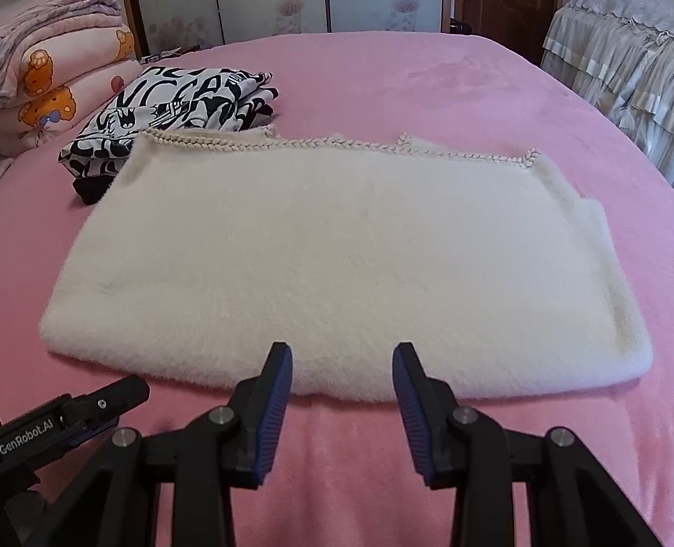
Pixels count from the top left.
Find the distance between pixel <502, 411> and the camera. 0.192m
What's the camera depth reading for the pink bedcover at pixel <578, 416>? 0.177m
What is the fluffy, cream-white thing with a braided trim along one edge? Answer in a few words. A folded piece of plush fabric
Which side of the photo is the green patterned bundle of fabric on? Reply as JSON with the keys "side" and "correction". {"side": "left", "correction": "The patterned bundle is black and white, not green."}
Pixel <171, 207> is how far from the camera? 0.324m
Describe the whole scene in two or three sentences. A fluffy cream-white piece of fabric lies folded on a bed with a pink cover, with two dark gripper fingers in front of it. Behind it on the left are a bundle of black-and-white patterned fabric and a stack of folded pink bedding. A pale ruffled fabric is at the upper right.
distance camera pixel <323, 448> 0.186m
